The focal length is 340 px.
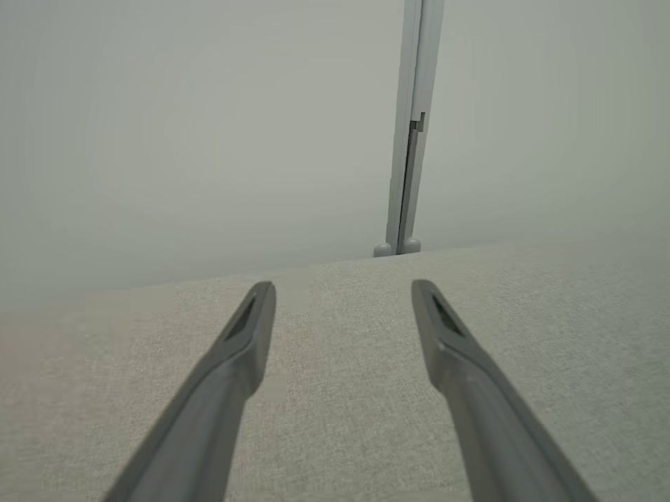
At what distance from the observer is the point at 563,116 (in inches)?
27.77

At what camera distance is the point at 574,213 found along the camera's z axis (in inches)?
32.78

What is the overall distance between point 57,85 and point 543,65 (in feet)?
2.75

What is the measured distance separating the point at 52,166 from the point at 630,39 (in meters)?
1.11

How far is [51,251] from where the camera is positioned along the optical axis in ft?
2.02

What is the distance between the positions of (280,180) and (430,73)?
13.33 inches

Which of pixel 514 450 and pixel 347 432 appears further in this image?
pixel 347 432

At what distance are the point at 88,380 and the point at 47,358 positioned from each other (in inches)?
2.28

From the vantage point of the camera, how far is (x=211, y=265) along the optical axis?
0.69 m

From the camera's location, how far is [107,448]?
0.21 meters

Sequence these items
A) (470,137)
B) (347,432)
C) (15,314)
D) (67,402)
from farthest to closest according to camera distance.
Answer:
(470,137) > (15,314) > (67,402) > (347,432)

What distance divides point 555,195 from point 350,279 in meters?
0.68

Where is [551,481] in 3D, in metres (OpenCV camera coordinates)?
(0.034, 0.036, 0.048)

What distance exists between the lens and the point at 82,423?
22.5 cm

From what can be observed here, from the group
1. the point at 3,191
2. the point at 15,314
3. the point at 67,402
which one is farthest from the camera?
the point at 3,191

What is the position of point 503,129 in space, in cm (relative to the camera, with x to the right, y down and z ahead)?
(35.1, -25.4, 69.4)

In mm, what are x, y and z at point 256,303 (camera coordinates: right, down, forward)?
(-21, 14, 92)

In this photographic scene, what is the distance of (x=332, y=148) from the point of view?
25.19 inches

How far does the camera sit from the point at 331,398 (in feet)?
0.77

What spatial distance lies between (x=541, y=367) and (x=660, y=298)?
222 millimetres

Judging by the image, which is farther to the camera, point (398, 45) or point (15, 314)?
point (398, 45)

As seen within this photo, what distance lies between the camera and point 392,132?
0.65 meters

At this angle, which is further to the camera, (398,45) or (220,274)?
(220,274)
